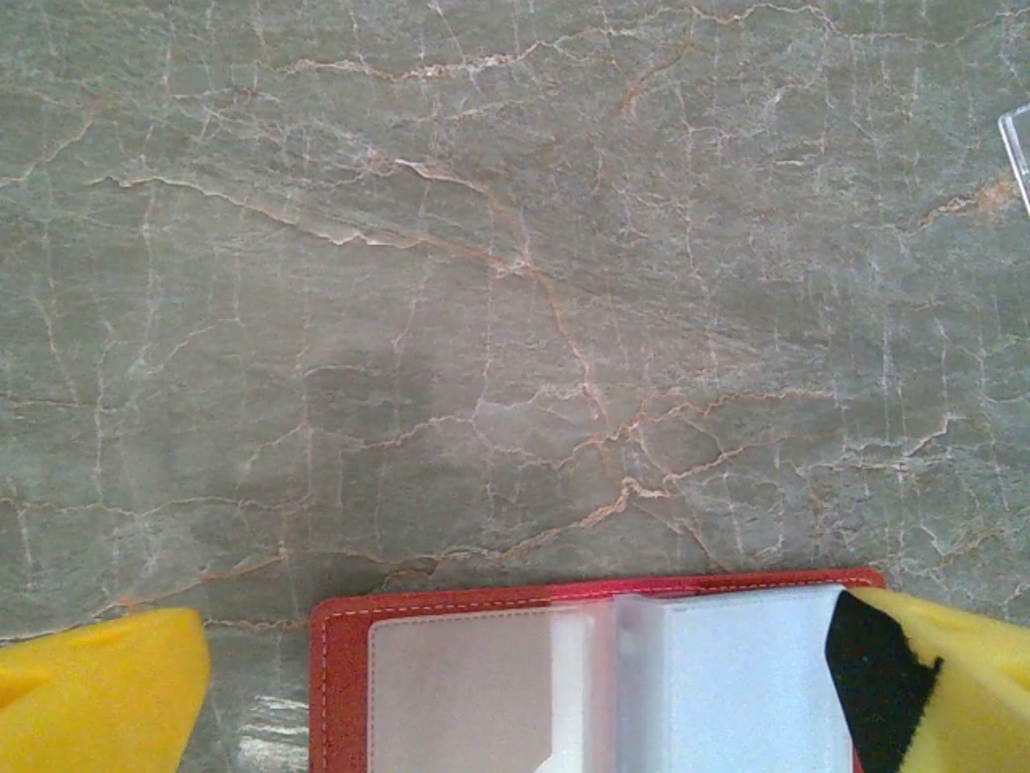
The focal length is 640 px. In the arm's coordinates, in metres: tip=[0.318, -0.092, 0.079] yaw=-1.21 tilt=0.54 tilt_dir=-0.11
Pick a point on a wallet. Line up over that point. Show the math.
Wallet: at (663, 675)
Spot straight below the gripper: (448, 533)
Offset right in the picture ≈ 0.056 m
Offset up in the picture ≈ -0.040 m
Picture right, in the arm's axes = (cos(yaw), sin(yaw)) = (cos(-1.21), sin(-1.21)) = (0.353, -0.936)
Picture up, in the arm's axes = (-sin(yaw), cos(yaw)) = (0.936, 0.353)
Move = offset right * picture right + offset up * picture up = 0.056 * (0.353, -0.936) + (-0.040) * (0.936, 0.353) = (-0.018, -0.067) m
Target = tip + move = (0.318, -0.092) + (-0.018, -0.067) = (0.300, -0.159) m
Length of the move = sqrt((-0.018)^2 + (-0.067)^2) = 0.069 m
Lined up before the move (within 0.02 m)? 0.069 >= 0.02, so no
